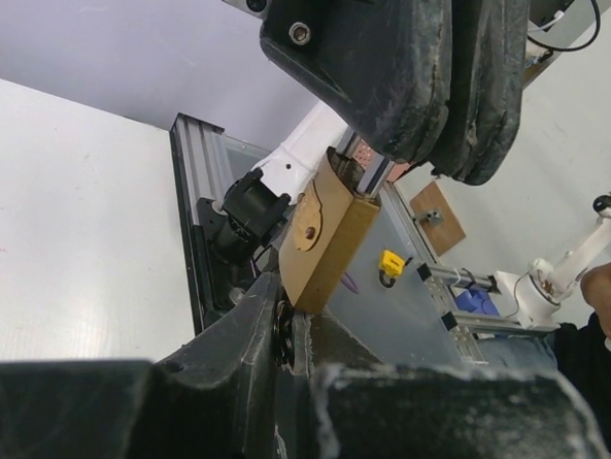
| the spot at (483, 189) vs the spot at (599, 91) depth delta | 418 millimeters |
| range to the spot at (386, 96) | 78 millimeters |
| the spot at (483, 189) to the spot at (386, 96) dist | 2715 millimeters |
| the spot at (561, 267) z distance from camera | 1026 millimeters |
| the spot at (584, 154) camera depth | 2167 millimeters |
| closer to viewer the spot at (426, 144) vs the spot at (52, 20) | The spot at (426, 144) |
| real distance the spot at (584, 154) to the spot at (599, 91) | 317 millimeters |
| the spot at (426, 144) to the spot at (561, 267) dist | 1108 millimeters |
